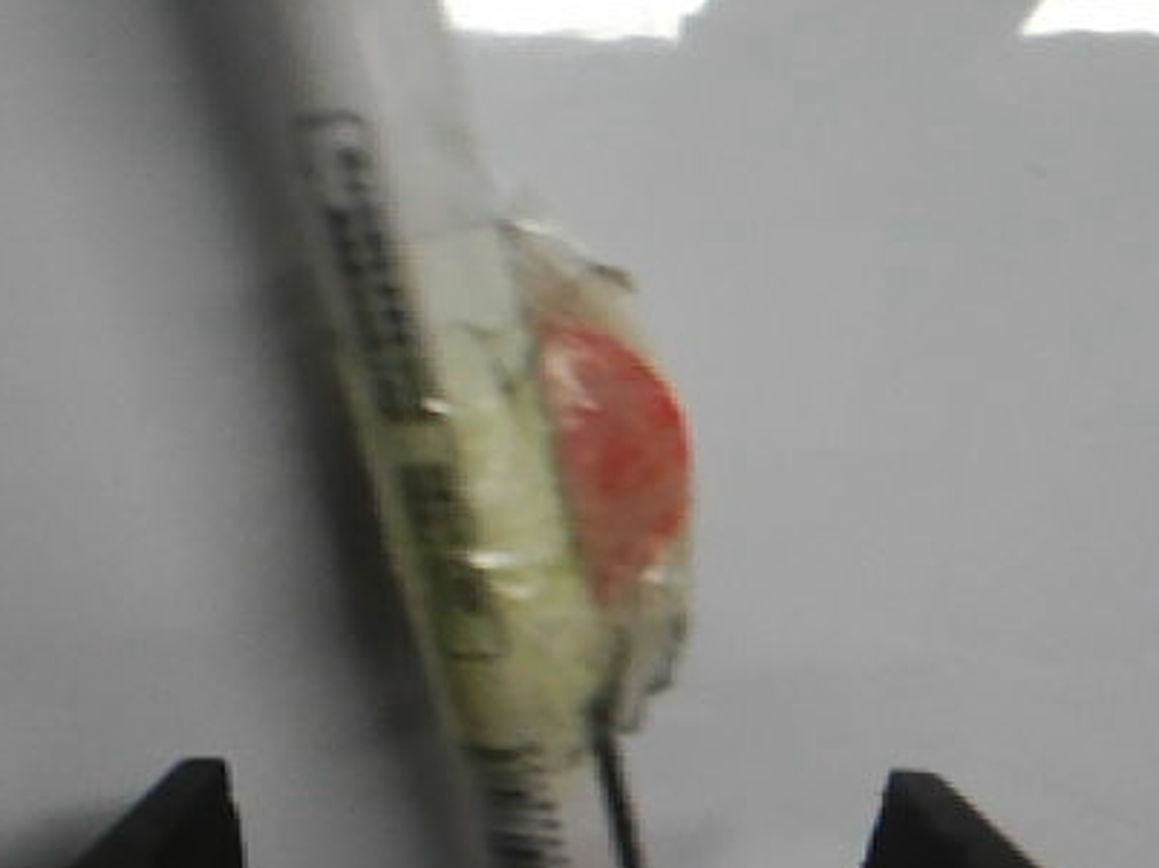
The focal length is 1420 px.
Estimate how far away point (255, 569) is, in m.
0.135
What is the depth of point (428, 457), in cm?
11.2
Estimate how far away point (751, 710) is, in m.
0.155
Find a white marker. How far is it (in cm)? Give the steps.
Location: (410, 252)
Endpoints: (383, 527), (557, 475)
Span in pixels = sqrt((557 - 383)^2 + (527 - 475)^2) = 182 px
Physical span ≈ 1.5 cm
Distance from the camera = focal length * physical span / span in pixels = 1420 * 1.5 / 182 = 11.7 cm
